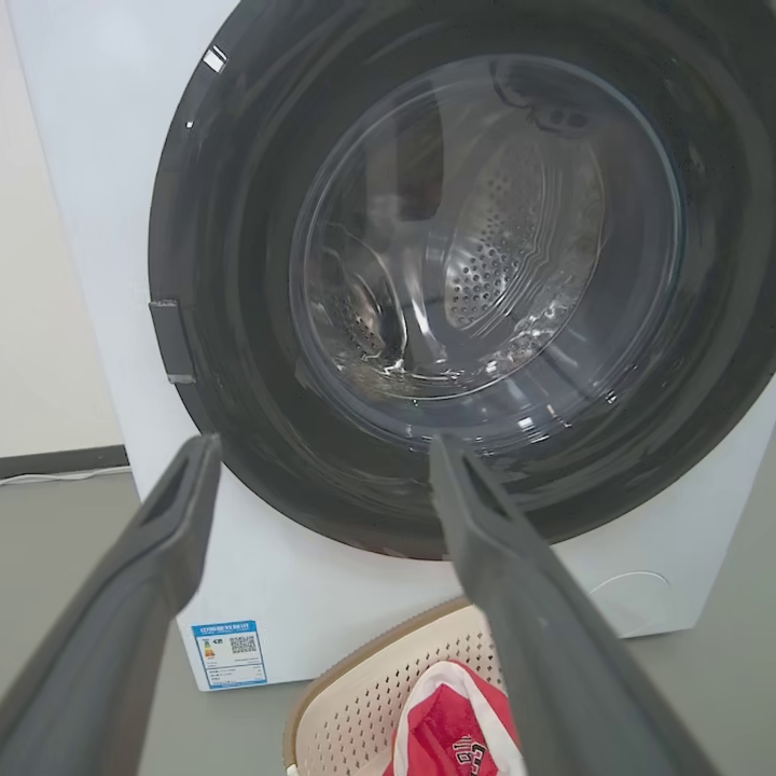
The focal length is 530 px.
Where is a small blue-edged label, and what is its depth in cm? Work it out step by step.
Position in the image: (227, 639)
Edge pixels: (200, 658), (261, 650)
Size in the image = √((261 − 200)² + (658 − 650)²) = 62 px
Physical size ≈ 7.3 cm
Depth = focal length × physical size / size in the image = 530 × 7.3 / 62 = 62.4 cm
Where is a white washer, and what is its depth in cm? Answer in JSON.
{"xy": [285, 93], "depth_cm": 34.1}
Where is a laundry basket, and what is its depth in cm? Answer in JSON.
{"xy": [337, 739], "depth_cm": 51.1}
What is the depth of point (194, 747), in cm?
58.7
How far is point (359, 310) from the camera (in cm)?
44.3
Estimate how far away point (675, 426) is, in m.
0.474
